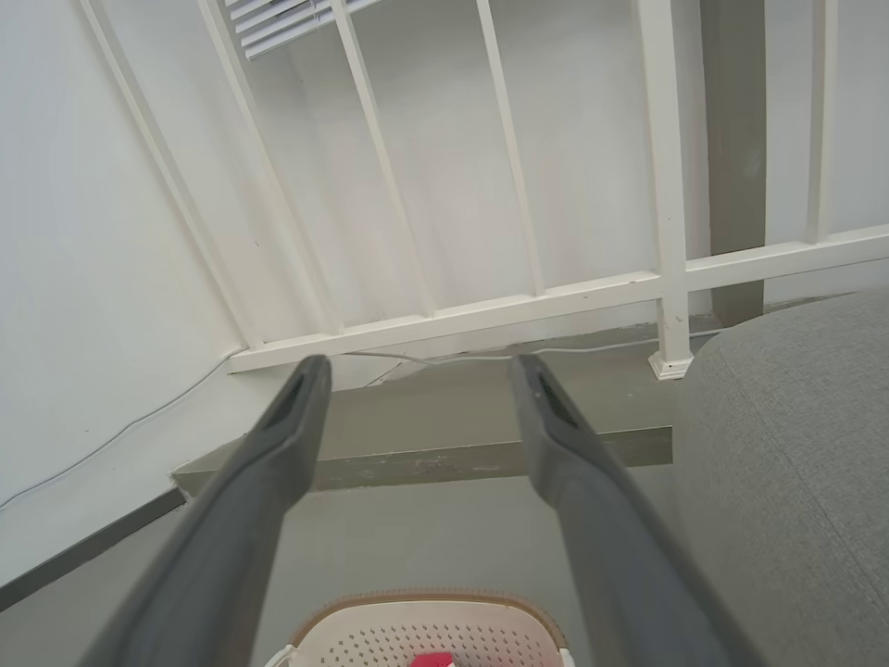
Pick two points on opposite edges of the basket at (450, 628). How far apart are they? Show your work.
Real size ≈ 26.1 cm
Edges: (300, 628), (557, 628)
Size in the image = 557 - 300 = 257 px
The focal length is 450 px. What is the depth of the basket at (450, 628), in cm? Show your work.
Distance from the camera = focal length · real size / size in the image = 450 · 26.1 / 257 = 45.7 cm
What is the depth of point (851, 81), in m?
0.669
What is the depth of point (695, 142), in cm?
82.5
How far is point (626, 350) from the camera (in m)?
0.859
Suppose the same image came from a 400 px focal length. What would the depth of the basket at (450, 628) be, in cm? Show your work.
Distance from the camera = focal length · real size / size in the image = 400 · 26.1 / 257 = 40.6 cm
